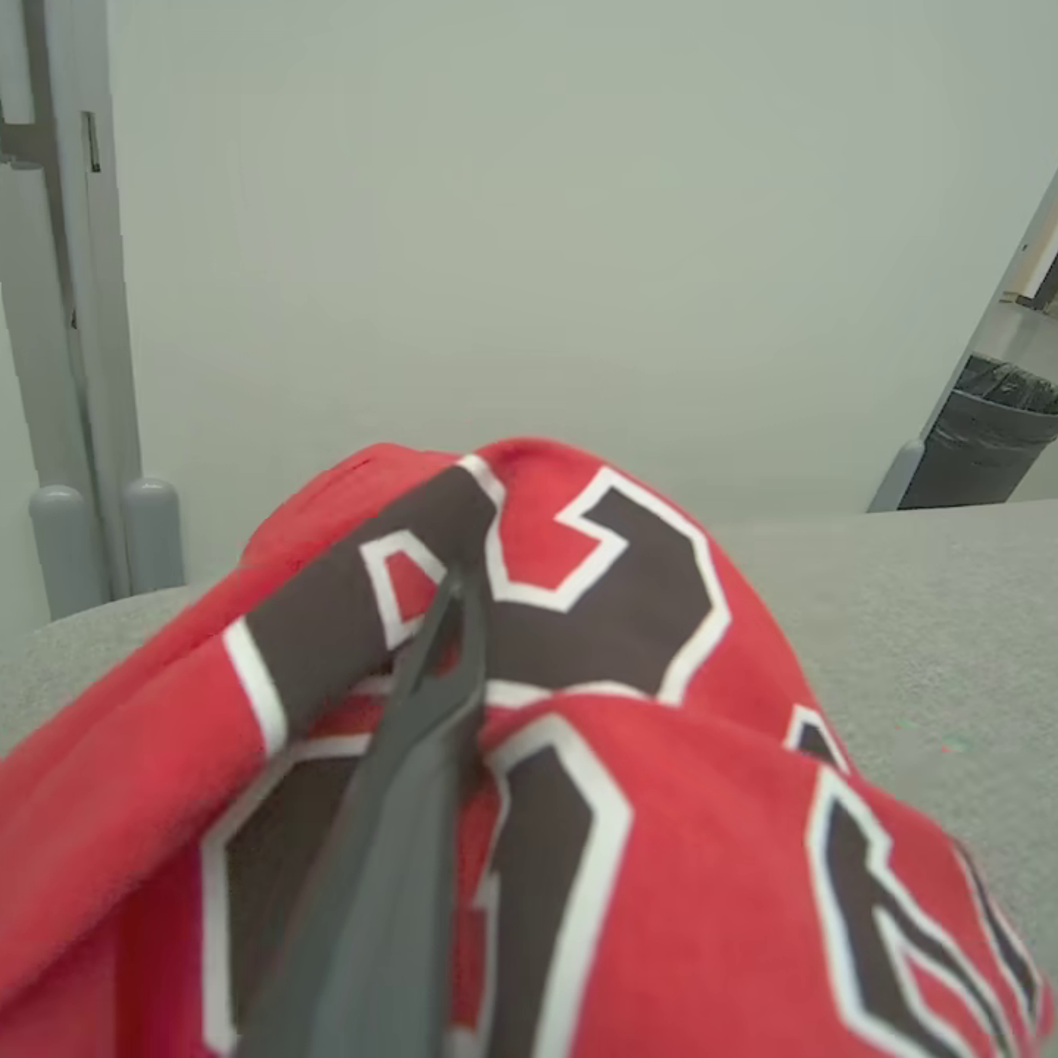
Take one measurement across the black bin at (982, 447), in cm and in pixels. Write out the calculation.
Real size: about 13.9 cm
Opposite edges: (933, 423), (1029, 471)
Size in the image = sqrt((1029 - 933)^2 + (471 - 423)^2) = 107 px
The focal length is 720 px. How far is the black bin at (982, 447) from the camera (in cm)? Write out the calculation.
Depth = focal length * real size / size in the image = 720 * 13.9 / 107 = 93.5 cm
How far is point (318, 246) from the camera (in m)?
0.524
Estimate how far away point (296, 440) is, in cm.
60.5
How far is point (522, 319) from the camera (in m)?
0.622
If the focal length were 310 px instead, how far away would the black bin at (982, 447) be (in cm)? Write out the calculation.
Depth = focal length * real size / size in the image = 310 * 13.9 / 107 = 40.3 cm
